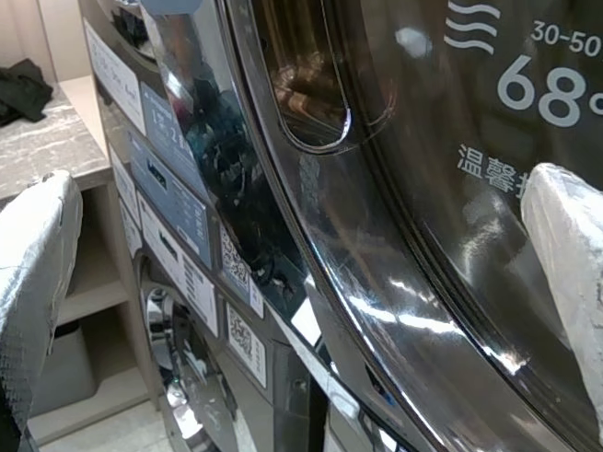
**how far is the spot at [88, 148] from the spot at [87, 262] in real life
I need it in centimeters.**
36

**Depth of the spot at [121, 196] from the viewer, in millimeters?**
1130

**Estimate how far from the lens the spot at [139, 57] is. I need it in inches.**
28

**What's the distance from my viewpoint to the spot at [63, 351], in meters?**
1.57

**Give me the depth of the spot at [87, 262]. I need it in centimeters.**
151

